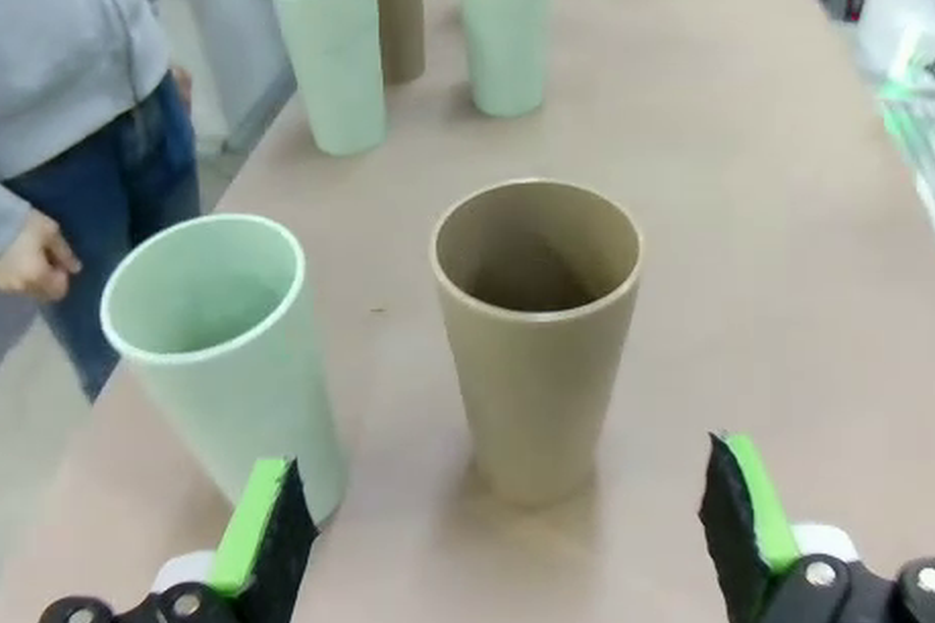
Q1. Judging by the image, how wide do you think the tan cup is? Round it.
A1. 7 centimeters

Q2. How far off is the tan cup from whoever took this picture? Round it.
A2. 27 centimeters

